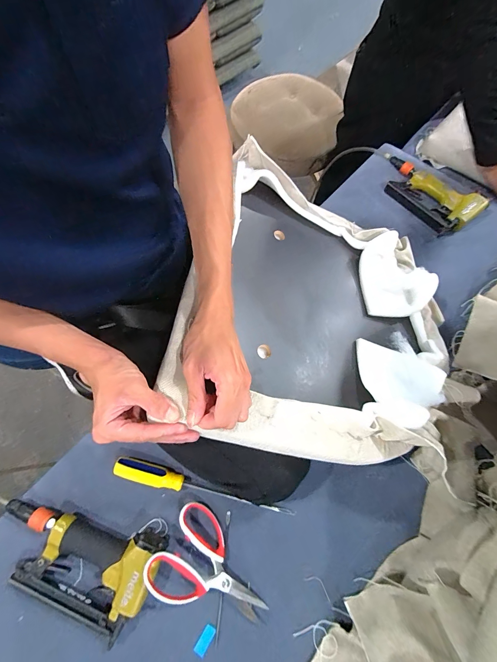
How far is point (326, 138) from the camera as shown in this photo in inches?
43.22

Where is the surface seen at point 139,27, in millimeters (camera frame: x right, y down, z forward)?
(-81, -227, 220)

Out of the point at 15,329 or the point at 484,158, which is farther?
the point at 484,158

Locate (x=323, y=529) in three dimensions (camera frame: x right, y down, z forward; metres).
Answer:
(0.119, 0.315, 0.466)

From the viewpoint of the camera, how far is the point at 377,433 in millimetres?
412

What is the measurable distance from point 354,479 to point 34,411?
133.0 cm

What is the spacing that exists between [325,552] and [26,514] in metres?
0.465

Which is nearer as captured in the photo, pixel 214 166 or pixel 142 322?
pixel 214 166

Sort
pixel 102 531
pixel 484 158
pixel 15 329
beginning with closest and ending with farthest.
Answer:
pixel 15 329, pixel 102 531, pixel 484 158

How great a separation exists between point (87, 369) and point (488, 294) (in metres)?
0.625

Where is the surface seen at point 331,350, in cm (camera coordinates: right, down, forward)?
(12.7, 3.0, 45.4)

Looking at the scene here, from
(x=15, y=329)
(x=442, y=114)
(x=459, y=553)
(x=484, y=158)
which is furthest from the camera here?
(x=442, y=114)

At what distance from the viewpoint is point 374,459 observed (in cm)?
40.4

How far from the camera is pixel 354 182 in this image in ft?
2.506

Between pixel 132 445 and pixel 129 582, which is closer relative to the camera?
pixel 129 582

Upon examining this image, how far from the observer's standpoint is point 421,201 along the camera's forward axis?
27.63 inches

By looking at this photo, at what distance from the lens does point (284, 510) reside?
0.478 m

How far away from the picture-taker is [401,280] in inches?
21.74

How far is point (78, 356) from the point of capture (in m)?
0.322

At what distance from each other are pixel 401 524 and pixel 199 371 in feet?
1.381

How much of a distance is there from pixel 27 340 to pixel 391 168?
84.6 cm

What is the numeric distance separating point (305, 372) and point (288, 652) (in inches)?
15.80

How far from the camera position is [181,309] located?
0.384 m
